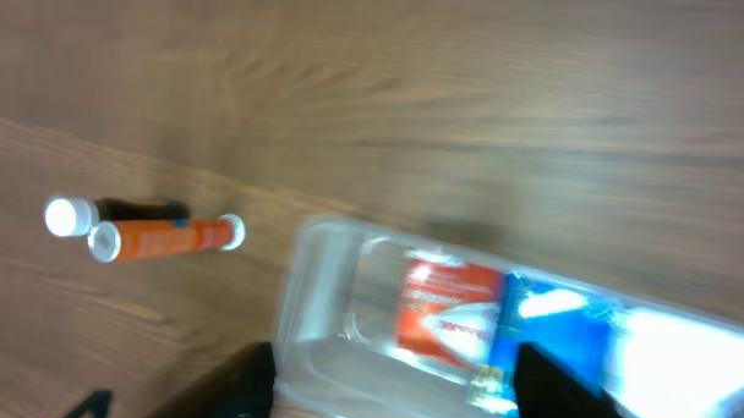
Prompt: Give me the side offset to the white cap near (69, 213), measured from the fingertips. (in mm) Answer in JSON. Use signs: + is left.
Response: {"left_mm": 254}

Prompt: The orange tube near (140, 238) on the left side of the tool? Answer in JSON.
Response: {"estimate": true}

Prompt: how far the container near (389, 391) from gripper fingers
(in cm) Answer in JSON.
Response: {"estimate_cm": 23.3}

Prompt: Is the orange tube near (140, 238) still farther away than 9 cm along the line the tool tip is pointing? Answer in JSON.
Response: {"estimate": true}

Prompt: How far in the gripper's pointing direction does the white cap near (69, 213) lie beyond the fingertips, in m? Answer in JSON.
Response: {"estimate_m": 0.211}

